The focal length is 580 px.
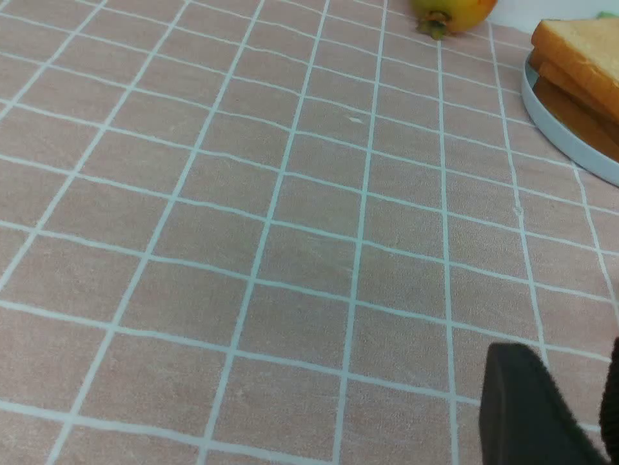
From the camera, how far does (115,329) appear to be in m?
0.242

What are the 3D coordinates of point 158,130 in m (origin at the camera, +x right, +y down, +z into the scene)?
(-0.084, -0.057, 0.332)

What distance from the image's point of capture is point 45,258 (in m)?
0.259

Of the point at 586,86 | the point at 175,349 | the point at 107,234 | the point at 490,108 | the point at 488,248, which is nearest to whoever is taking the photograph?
the point at 175,349

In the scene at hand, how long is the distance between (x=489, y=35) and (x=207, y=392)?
1.385 ft

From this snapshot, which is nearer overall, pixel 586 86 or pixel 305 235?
pixel 305 235

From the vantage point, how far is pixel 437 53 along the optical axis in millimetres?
470

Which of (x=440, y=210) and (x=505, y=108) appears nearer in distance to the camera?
(x=440, y=210)

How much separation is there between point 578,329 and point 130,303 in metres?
0.220

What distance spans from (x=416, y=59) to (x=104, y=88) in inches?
9.25

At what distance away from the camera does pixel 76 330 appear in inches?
9.41

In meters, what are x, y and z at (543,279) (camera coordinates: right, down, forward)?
(0.129, 0.026, 0.314)

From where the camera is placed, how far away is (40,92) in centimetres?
33.4

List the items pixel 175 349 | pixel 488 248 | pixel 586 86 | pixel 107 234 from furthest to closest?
1. pixel 586 86
2. pixel 488 248
3. pixel 107 234
4. pixel 175 349

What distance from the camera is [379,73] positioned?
0.429 m

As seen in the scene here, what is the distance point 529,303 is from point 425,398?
9.0 cm

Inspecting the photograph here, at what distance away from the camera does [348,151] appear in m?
0.356

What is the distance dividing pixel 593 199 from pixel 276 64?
0.232 m

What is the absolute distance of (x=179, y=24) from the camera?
415 mm

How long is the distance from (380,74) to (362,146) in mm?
91

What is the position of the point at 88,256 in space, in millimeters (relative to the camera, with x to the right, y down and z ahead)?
(-97, 11, 264)

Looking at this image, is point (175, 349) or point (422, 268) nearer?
point (175, 349)

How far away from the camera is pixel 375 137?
0.373 m
